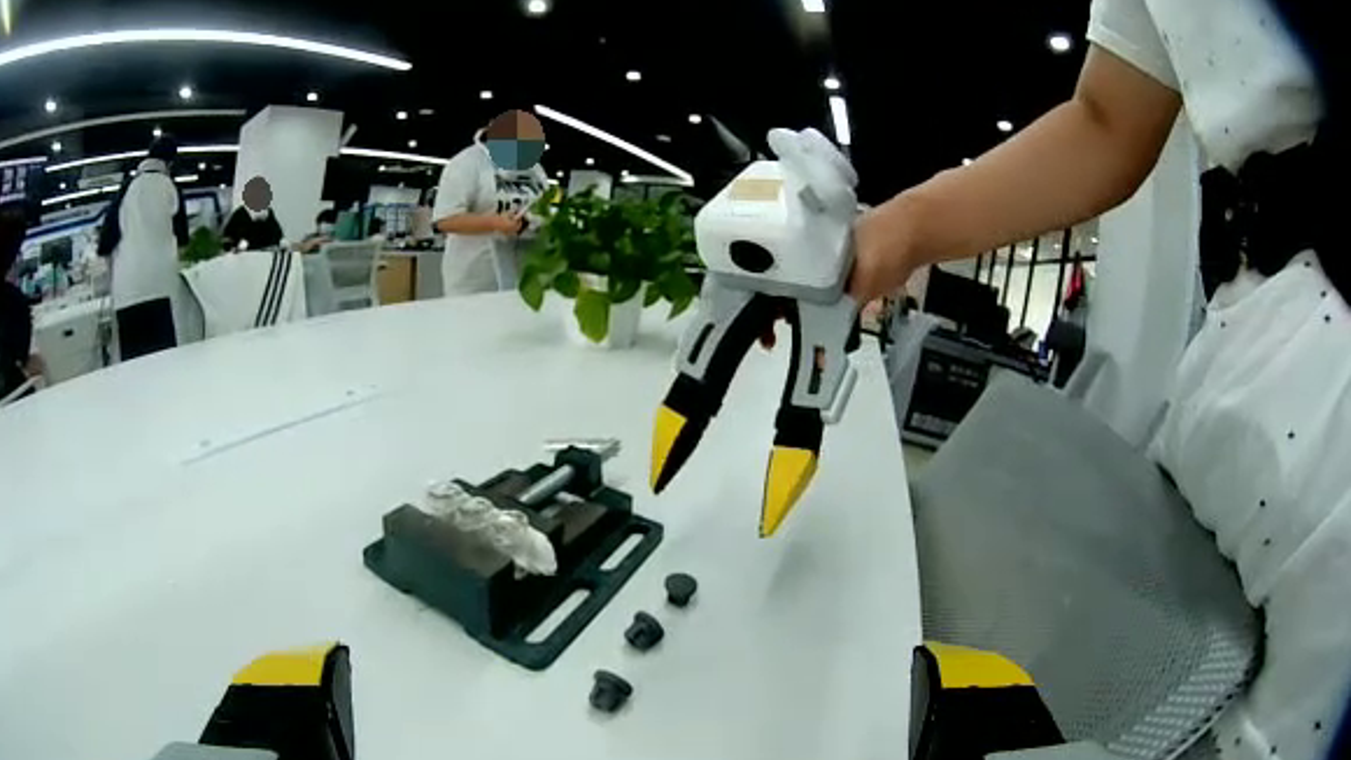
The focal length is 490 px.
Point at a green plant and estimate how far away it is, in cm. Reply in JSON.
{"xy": [634, 243], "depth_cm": 76.7}
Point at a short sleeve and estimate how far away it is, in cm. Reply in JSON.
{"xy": [457, 169], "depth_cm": 139.0}
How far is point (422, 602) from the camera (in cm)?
25.2
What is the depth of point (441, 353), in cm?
77.1
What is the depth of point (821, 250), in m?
0.212
